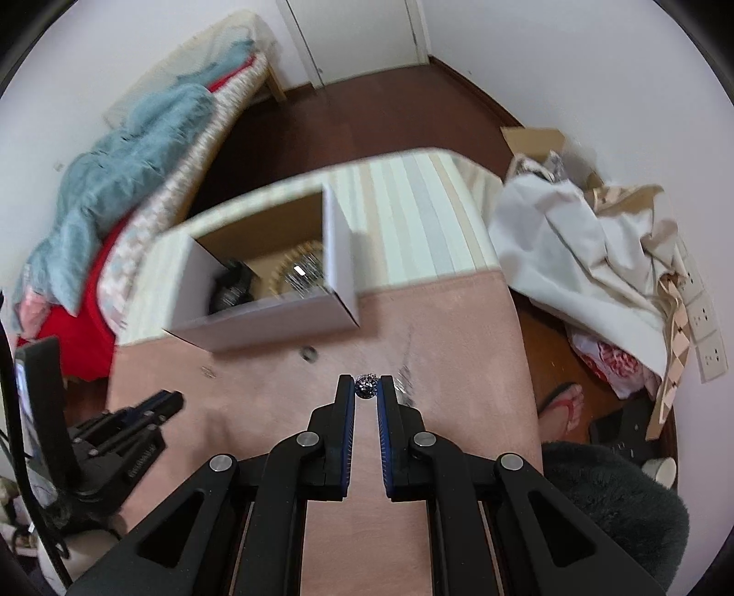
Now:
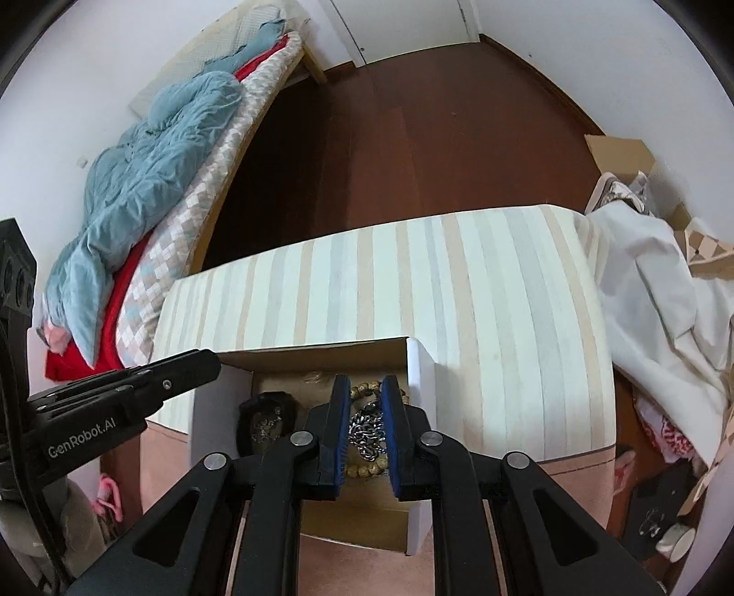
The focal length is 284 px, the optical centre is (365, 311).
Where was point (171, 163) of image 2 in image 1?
[156, 153]
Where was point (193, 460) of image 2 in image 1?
[172, 306]
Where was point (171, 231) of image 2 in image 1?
[153, 207]
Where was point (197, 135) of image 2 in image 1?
[177, 133]
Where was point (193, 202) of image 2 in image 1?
[173, 185]
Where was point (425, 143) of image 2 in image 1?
[368, 151]
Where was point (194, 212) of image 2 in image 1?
[173, 194]
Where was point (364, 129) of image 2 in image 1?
[316, 142]
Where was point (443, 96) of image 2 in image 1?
[388, 112]
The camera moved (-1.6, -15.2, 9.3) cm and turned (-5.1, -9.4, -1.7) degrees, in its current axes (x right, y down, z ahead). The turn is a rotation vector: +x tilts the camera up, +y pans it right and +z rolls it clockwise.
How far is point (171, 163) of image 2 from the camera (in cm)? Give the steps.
In image 1: (156, 153)
Lens distortion: too large to triangulate
Estimated depth: about 46.4 cm
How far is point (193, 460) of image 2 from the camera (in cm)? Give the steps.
In image 1: (172, 306)
Lens distortion: too large to triangulate
Estimated depth: about 17.3 cm
